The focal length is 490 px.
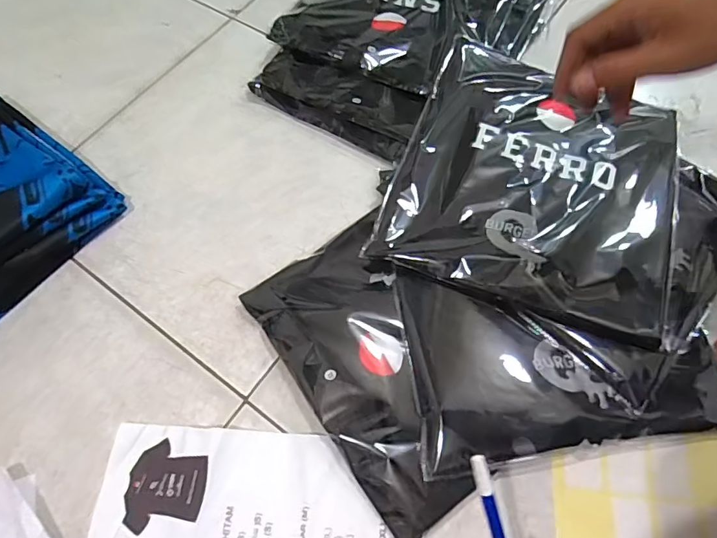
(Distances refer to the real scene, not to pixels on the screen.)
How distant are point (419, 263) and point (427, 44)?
31.7 cm

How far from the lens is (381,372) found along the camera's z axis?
0.47m

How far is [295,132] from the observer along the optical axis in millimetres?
626

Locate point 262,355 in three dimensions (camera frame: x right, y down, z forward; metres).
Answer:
(-0.096, 0.086, 0.506)

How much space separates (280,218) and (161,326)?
170mm

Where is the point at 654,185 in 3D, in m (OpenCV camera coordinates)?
(0.325, -0.091, 0.515)

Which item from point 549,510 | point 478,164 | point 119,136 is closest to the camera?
point 549,510

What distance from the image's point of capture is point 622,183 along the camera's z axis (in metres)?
0.52

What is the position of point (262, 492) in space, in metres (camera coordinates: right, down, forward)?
(-0.084, 0.197, 0.450)

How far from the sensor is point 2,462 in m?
0.49

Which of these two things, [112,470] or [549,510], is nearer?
[549,510]

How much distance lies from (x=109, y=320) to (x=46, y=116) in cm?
34.1

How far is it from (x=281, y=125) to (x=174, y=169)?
5.68 inches

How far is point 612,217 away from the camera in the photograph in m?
0.50

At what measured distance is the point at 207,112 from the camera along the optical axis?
2.119 feet

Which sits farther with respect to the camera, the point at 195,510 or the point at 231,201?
the point at 231,201

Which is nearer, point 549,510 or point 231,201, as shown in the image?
point 549,510

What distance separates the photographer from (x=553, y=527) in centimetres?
42.1

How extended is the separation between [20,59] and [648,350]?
893 millimetres

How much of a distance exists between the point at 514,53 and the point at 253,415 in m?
0.55

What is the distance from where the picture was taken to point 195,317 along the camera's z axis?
0.53 metres

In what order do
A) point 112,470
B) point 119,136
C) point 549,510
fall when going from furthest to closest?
point 119,136 > point 112,470 > point 549,510

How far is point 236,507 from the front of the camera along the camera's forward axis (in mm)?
447
